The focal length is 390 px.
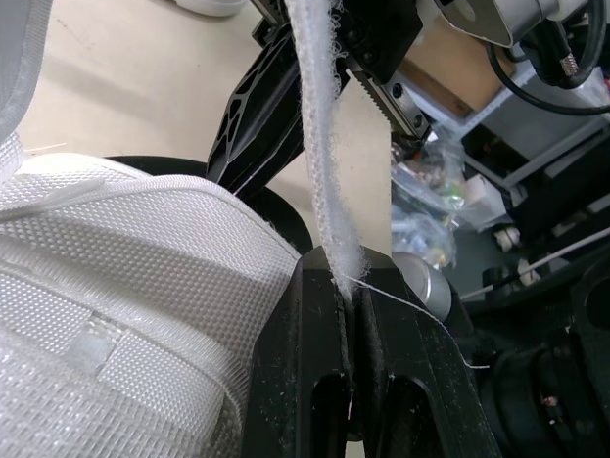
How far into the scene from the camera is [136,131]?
15.6 centimetres

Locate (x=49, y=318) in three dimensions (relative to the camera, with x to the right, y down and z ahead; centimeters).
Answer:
(-4.9, 1.7, 7.3)

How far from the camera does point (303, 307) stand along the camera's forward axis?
0.064m

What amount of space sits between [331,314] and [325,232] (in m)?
0.015

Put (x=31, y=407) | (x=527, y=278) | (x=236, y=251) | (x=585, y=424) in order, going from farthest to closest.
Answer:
(x=527, y=278), (x=585, y=424), (x=236, y=251), (x=31, y=407)

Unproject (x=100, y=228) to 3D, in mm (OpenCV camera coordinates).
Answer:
(-44, 0, 83)

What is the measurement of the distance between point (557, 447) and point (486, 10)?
252 millimetres

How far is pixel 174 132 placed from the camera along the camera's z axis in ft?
0.543

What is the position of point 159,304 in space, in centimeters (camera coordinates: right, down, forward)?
(-3.2, 1.7, 8.4)

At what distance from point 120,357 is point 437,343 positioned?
0.195ft

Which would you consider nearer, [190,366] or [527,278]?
[190,366]

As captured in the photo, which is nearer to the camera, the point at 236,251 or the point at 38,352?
the point at 38,352

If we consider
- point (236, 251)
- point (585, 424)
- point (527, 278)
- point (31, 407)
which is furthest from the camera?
point (527, 278)

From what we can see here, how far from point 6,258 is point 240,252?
0.048m

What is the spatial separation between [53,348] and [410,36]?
0.456ft

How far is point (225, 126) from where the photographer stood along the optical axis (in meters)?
0.139

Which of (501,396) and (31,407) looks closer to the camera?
(31,407)

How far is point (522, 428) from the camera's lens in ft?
0.812

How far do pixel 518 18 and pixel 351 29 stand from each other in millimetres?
51

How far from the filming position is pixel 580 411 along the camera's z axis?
218mm

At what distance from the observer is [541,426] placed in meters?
0.238

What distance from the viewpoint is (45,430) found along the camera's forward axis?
6.1 cm

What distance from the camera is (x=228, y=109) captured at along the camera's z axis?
137 mm
